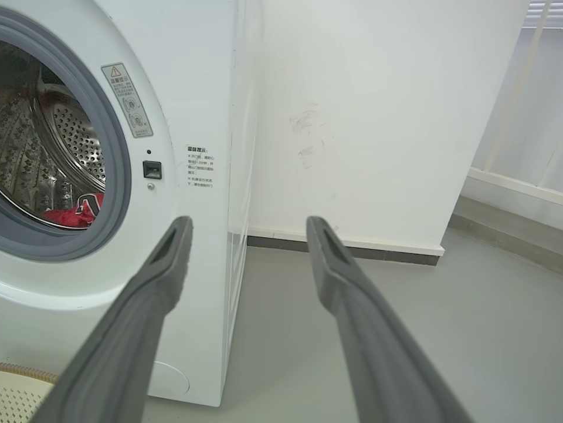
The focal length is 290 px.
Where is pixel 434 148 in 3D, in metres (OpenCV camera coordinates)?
(0.457, -0.190, 0.932)

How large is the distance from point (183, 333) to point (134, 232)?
183mm

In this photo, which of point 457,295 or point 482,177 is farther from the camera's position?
point 482,177

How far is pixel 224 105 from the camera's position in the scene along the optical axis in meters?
0.29

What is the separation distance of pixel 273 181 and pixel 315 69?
359mm

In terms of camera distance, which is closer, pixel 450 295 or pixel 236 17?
pixel 236 17

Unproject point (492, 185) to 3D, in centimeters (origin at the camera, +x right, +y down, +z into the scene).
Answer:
(101.1, -12.4, 151.1)

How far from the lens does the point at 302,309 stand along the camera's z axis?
83.9 centimetres

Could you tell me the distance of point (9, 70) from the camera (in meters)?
0.49

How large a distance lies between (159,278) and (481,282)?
1232 millimetres

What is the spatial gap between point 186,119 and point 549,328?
114.0 cm

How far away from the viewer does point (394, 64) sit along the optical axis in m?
0.83

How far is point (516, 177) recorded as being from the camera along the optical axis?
143.3 cm

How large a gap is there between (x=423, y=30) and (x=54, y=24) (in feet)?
2.77

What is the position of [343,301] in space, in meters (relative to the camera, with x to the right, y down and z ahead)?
(0.017, 0.025, 0.084)

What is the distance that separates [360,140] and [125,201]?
740mm

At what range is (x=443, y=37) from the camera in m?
0.80

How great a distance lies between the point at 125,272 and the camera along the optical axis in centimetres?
41.7

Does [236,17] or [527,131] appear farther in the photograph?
[527,131]

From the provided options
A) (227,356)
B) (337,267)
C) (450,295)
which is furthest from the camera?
(450,295)

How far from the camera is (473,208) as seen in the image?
151.8cm

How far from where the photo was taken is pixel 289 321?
0.80 meters

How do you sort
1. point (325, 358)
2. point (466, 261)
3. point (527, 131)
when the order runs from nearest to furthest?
1. point (325, 358)
2. point (466, 261)
3. point (527, 131)
